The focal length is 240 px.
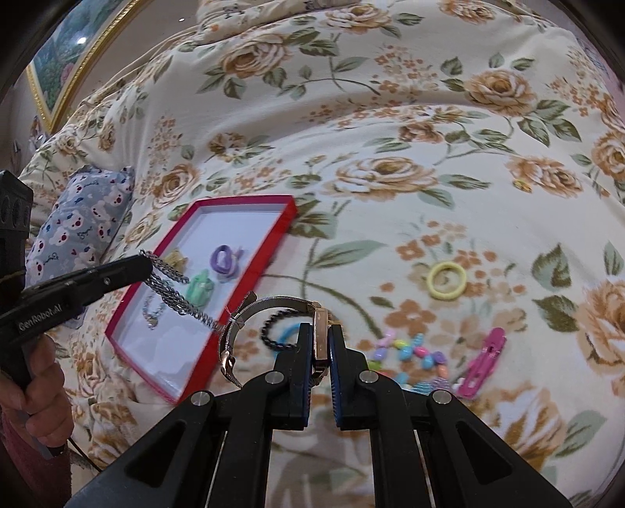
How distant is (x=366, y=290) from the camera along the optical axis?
8.54 inches

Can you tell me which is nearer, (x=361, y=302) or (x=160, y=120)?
(x=361, y=302)

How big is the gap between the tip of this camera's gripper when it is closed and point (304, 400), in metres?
0.059

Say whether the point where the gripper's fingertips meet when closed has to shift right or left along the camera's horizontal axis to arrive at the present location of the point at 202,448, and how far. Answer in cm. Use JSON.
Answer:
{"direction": "left", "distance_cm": 3.4}

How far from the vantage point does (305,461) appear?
4.80 inches

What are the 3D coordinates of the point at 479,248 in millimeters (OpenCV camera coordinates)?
(161, -19, 199)

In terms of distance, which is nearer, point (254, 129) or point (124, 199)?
point (254, 129)

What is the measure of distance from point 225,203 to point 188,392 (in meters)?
0.298

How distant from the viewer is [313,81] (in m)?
0.417

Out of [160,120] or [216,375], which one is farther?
[160,120]

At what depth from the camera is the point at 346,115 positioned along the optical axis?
0.456 m

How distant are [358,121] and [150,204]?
1.986ft

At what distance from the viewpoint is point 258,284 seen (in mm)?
265

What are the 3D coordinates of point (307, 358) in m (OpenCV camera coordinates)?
(-0.004, 0.036, 0.091)

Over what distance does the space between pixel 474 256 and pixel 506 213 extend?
0.281 ft

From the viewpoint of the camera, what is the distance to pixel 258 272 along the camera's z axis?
10.39 inches

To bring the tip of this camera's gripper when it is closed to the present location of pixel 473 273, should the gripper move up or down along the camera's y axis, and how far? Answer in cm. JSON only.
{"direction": "up", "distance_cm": 3.2}

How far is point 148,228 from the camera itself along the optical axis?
1.683 ft

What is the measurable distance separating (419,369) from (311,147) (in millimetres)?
427

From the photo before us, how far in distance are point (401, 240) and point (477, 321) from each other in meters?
0.115

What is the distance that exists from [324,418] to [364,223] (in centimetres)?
20.7

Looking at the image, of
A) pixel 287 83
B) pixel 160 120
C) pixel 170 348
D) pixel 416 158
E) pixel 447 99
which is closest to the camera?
pixel 170 348

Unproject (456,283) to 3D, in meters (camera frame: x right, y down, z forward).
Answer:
(0.123, 0.014, 0.188)

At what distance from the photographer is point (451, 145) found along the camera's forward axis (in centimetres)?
32.0

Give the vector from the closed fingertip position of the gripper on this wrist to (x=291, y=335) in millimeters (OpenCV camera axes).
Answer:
(-24, 23, 78)

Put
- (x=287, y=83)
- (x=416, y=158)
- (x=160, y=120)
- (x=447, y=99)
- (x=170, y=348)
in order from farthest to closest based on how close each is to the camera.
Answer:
(x=160, y=120), (x=287, y=83), (x=447, y=99), (x=416, y=158), (x=170, y=348)

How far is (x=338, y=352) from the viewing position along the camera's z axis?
0.096m
